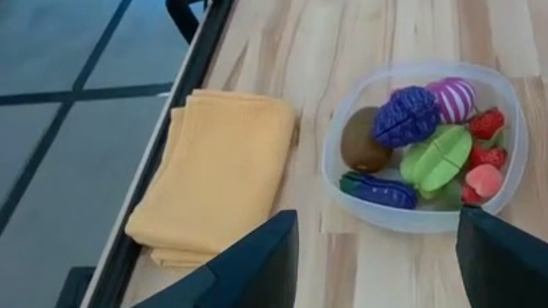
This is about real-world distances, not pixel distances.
The Euclidean distance from point (41,23) to point (34,155) measures 112.5 cm.
Out of point (361,250) and point (181,201), the one further from the camera is point (181,201).
Of point (41,23) and point (34,155), the camera is farther from point (41,23).
